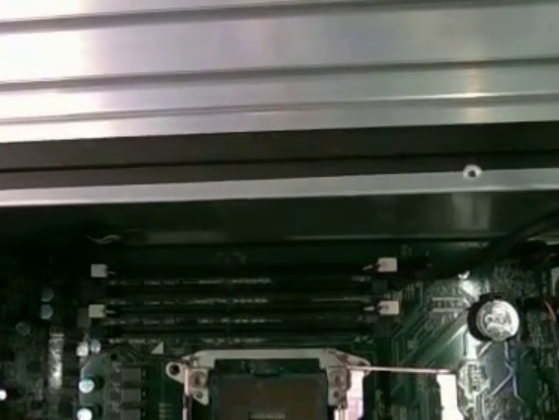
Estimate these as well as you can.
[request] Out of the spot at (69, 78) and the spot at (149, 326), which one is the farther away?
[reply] spot at (69, 78)
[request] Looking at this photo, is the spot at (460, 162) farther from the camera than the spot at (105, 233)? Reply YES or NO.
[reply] NO.
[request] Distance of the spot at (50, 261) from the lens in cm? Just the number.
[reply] 30.6
